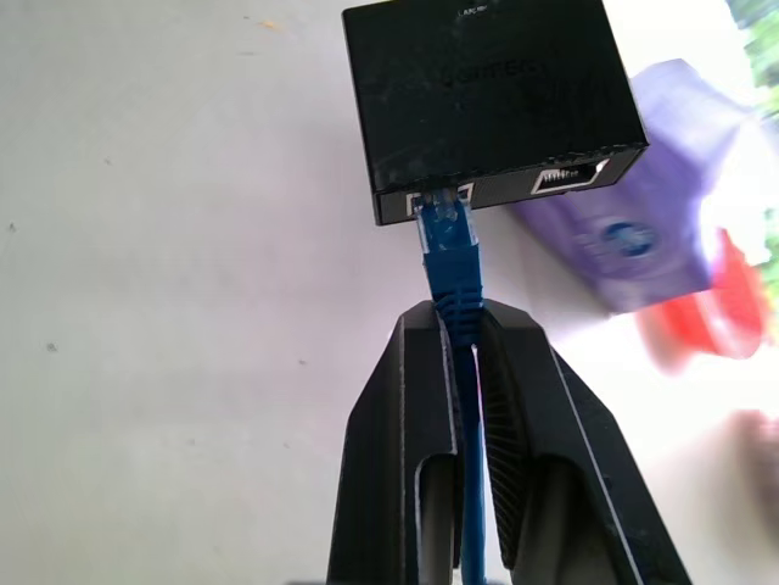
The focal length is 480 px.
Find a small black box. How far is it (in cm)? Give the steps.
Pixel: (493, 98)
Opposite edges: (361, 117), (623, 71)
Size in pixels = sqrt((623 - 361)**2 + (117 - 71)**2) = 266 px
Actual size ~ 5.1 cm
Distance from the camera = focal length * actual size / size in pixels = 480 * 5.1 / 266 = 9.2 cm
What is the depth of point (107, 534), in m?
0.123
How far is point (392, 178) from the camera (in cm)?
9.2
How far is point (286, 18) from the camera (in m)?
0.217
